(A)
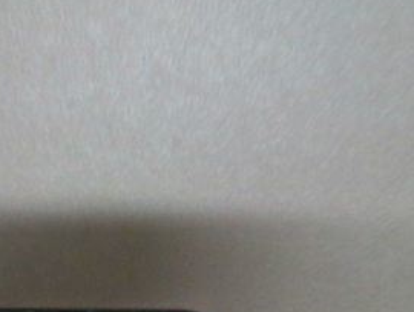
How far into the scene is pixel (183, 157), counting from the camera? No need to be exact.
It's 14cm away.
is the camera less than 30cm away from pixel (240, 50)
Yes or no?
Yes.
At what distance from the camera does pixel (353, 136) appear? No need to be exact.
15cm.
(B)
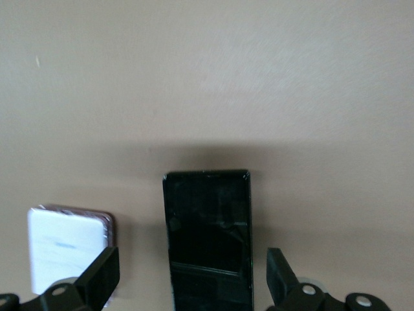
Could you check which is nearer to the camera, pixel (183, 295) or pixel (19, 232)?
It looks like pixel (183, 295) is nearer.
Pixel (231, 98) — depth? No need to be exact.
Somewhere near 19cm.
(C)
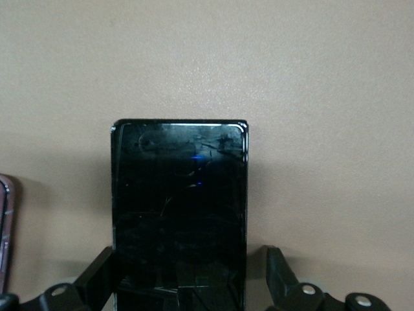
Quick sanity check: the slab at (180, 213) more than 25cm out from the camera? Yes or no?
No.
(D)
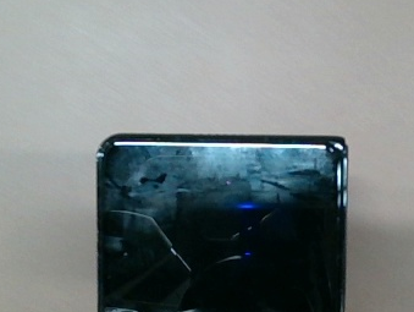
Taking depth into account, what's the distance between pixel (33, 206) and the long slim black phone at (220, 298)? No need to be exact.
Close to 11cm.
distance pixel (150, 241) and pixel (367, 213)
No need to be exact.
Straight line: 11cm.
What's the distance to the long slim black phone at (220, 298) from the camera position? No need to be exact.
13cm.
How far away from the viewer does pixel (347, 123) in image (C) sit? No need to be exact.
Pixel (347, 123) in image (C) sits about 14cm away.
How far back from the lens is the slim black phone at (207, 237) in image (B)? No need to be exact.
It's about 19cm away.
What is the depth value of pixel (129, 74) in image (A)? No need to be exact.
I'd say 14cm.
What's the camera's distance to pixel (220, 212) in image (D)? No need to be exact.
Estimated at 13cm.
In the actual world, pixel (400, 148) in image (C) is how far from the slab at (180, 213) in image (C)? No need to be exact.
Roughly 13cm.
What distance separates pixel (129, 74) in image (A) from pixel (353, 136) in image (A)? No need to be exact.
The distance is about 5cm.
